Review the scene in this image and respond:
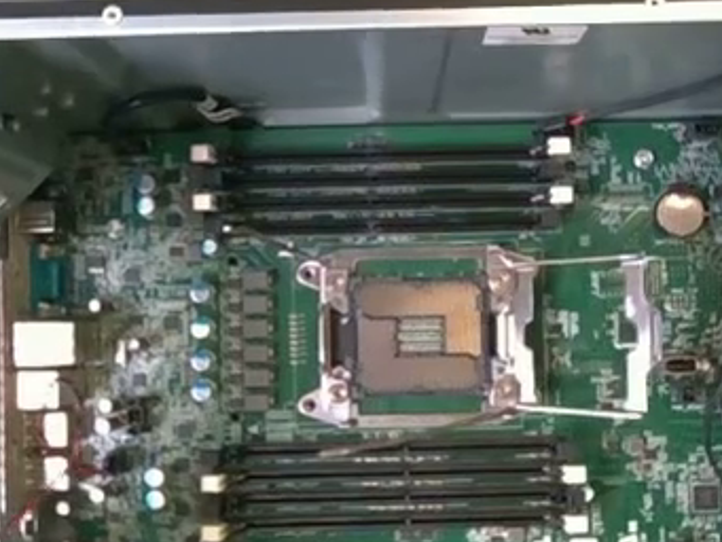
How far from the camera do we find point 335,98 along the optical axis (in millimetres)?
326

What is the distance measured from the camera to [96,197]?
0.367m

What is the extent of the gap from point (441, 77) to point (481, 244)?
0.088 meters

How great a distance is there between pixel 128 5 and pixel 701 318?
0.858 ft

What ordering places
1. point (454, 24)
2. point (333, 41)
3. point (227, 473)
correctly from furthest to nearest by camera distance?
1. point (227, 473)
2. point (333, 41)
3. point (454, 24)

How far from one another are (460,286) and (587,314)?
5.6 cm

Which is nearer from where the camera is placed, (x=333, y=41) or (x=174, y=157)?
(x=333, y=41)

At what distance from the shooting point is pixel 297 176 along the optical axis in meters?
0.361

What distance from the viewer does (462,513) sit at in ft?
1.146

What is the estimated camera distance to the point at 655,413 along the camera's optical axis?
1.148 feet

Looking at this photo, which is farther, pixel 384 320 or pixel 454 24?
pixel 384 320

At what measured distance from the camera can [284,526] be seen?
35.3 centimetres

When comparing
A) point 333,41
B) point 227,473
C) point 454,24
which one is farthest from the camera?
point 227,473

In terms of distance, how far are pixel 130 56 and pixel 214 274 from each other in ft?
0.407

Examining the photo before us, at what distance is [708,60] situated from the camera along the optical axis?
258mm

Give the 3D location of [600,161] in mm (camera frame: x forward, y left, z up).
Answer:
(357, -104, 47)

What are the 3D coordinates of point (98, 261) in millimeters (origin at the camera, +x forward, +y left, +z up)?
(365, 113, 4)

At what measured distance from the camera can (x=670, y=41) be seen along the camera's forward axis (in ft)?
0.779

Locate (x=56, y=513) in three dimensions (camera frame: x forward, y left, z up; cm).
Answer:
(35.5, 12.9, -10.3)

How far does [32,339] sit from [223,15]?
0.179m

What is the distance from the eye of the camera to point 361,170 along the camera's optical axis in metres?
0.360

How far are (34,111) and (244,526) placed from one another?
0.184m
